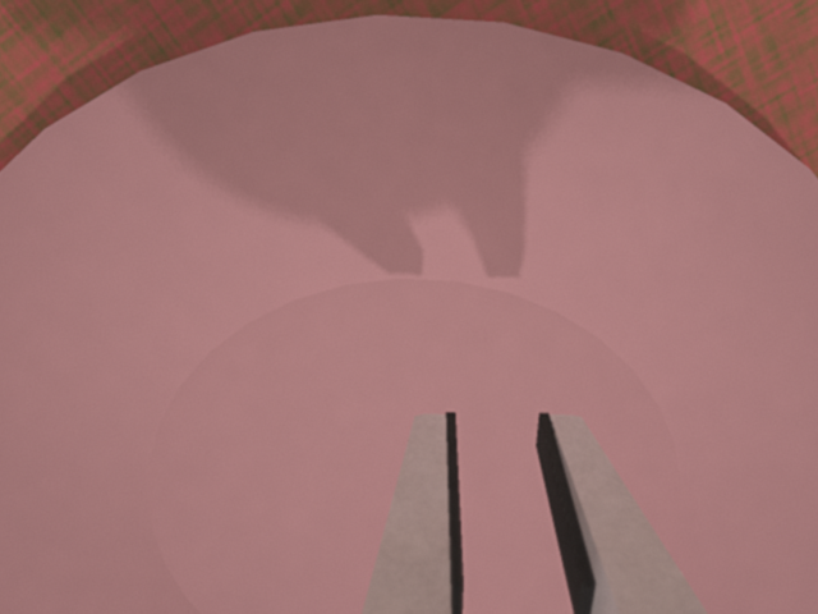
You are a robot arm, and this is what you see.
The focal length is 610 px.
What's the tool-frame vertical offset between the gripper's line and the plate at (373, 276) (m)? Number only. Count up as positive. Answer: 0.011
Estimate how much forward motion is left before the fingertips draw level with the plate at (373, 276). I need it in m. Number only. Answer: 0.037
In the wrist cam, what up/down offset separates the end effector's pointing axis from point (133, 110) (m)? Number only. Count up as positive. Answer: 0.046
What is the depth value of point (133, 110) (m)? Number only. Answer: 0.103
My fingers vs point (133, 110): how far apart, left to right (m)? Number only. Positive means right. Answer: -0.061
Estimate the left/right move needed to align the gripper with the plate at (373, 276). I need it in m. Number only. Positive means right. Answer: -0.023
